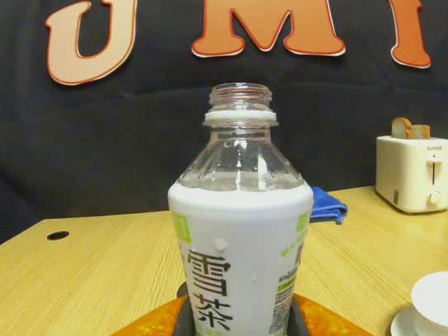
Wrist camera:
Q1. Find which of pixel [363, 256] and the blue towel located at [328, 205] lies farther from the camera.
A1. The blue towel located at [328, 205] sits farther back.

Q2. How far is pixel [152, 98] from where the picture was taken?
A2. Depth: 20.6 inches.

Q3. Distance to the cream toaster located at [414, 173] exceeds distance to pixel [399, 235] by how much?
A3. Looks like 2.1 inches.

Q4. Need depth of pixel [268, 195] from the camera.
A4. Roughly 3.3 inches from the viewpoint.

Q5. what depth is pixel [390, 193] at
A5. That's 17.9 inches.

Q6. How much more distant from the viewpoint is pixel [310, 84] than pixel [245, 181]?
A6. My estimate is 17.2 inches.

